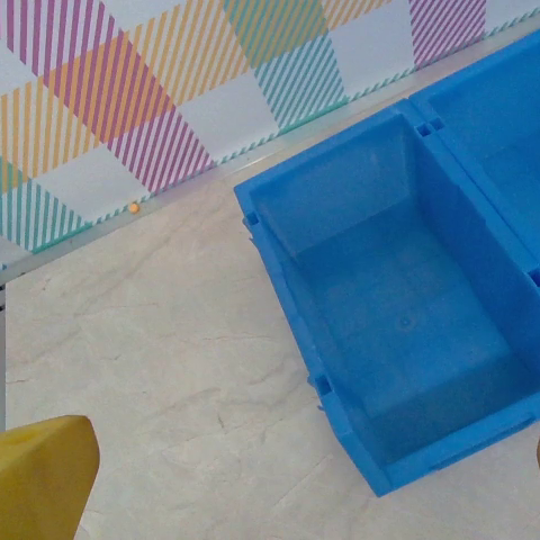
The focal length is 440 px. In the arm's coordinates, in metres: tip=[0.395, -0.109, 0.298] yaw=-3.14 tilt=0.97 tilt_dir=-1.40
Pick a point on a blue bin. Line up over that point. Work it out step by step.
Blue bin: pixel (440, 340)
Going straight down, the gripper lands at: (398, 482)
Gap right in the picture ~ 0.040 m
Gap up in the picture ~ 0.108 m
Picture right, in the arm's axes = (cos(yaw), sin(yaw)) = (cos(-3.14), sin(-3.14)) = (-1.000, -0.002)
Picture up, in the arm's axes = (-sin(yaw), cos(yaw)) = (0.002, -1.000)
Move = gap right * picture right + gap up * picture up = 0.040 * (-1.000, -0.002) + 0.108 * (0.002, -1.000) = (-0.040, -0.108) m
Goal = tip + move = (0.395, -0.109) + (-0.040, -0.108) = (0.355, -0.217) m
Length of the move = sqrt((-0.040)**2 + (-0.108)**2) = 0.115 m
Lined up to begin with (within 0.02 m)? 0.115 >= 0.02, so no
